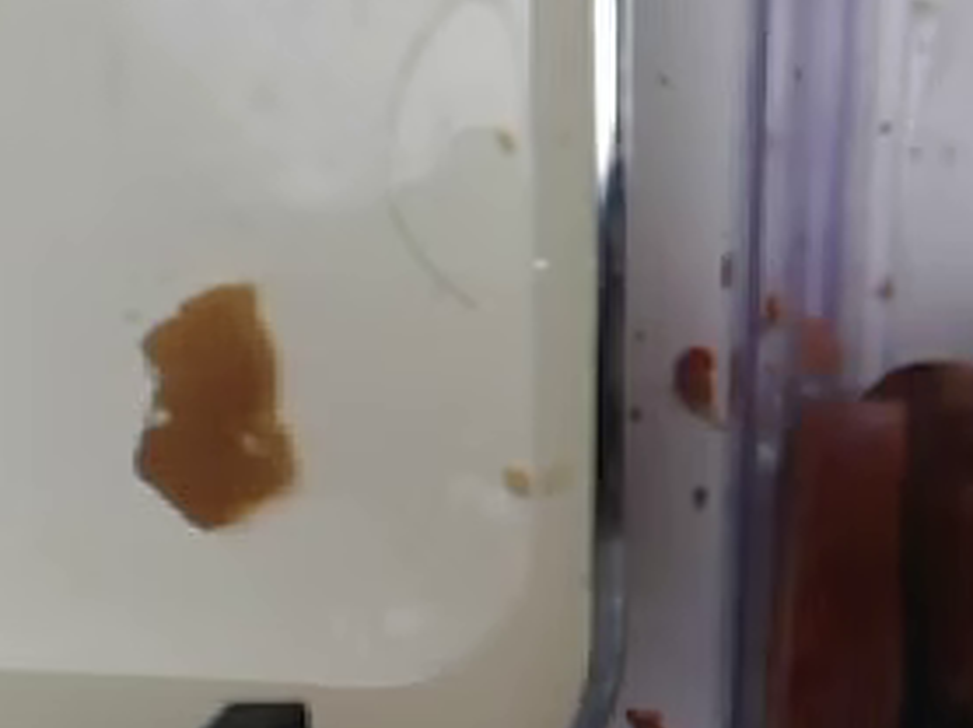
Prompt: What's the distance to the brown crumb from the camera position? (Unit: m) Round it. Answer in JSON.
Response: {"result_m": 0.18}

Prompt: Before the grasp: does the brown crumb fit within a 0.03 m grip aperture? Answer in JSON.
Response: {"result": true}

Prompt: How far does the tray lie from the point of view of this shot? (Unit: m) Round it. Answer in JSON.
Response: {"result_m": 0.17}

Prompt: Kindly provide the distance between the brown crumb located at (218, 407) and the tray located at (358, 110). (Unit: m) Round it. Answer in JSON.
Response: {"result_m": 0.04}

